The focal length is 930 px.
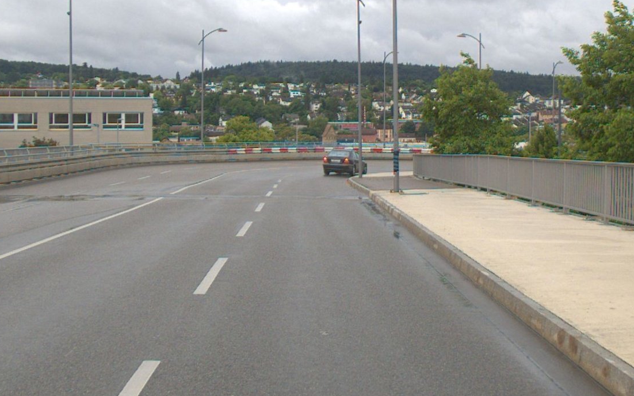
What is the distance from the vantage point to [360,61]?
4298 cm

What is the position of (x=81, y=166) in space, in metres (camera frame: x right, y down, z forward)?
(-10.74, -1.39, 42.54)

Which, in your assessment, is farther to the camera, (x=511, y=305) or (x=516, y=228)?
(x=516, y=228)

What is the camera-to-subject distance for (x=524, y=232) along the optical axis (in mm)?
13910

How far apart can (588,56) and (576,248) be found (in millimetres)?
18874

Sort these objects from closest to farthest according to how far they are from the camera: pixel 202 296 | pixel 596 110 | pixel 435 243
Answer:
pixel 202 296 < pixel 435 243 < pixel 596 110

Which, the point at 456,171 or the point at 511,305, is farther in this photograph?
the point at 456,171

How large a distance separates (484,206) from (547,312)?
11.7 meters

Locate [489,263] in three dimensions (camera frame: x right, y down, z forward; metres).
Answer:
(1.99, 0.71, 10.76)

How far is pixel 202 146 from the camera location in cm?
6203

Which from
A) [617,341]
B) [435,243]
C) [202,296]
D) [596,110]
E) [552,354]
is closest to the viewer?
[617,341]

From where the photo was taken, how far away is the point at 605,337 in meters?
6.66

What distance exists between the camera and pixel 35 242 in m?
14.2

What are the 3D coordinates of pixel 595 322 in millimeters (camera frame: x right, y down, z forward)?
(2142, 911, 7195)

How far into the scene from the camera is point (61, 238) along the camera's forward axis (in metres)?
14.9

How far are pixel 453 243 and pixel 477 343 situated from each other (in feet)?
18.5

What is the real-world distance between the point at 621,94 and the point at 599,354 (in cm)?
2411

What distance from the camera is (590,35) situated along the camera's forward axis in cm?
2902

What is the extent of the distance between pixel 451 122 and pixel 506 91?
9.56ft

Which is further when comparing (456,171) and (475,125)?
(475,125)

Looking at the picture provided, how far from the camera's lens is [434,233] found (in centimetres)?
1438

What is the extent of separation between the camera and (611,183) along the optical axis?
50.5 feet

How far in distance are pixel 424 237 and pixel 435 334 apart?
25.2 feet
